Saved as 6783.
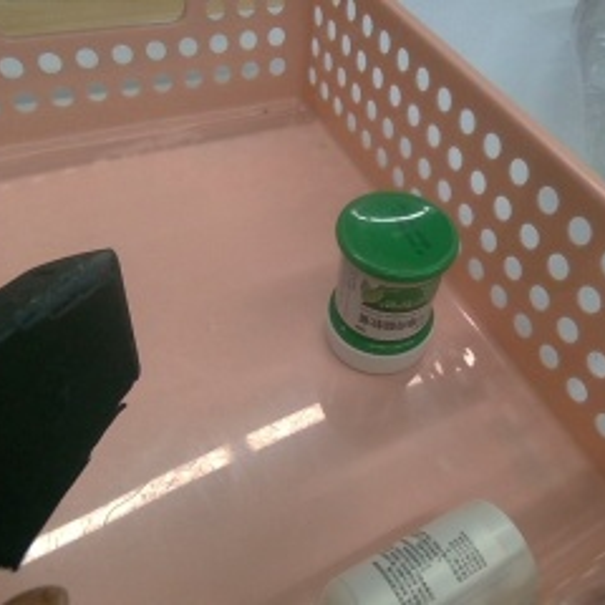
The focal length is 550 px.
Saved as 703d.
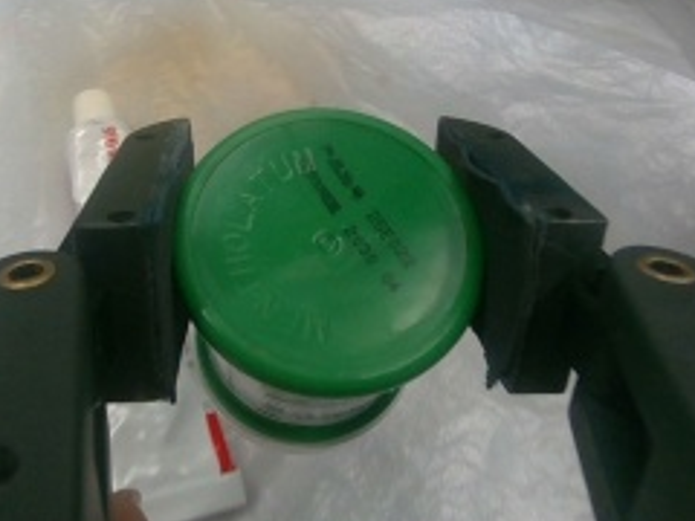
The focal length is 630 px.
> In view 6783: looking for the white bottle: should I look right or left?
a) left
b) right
b)
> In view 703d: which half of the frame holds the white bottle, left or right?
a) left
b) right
a)
